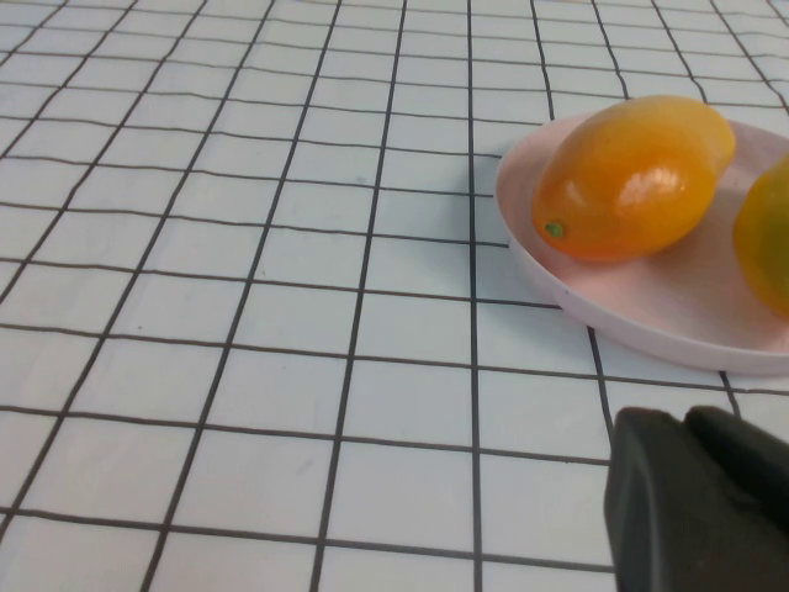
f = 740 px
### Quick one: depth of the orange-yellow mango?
294 millimeters

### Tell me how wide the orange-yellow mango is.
66 millimeters

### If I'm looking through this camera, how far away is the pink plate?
278 millimeters

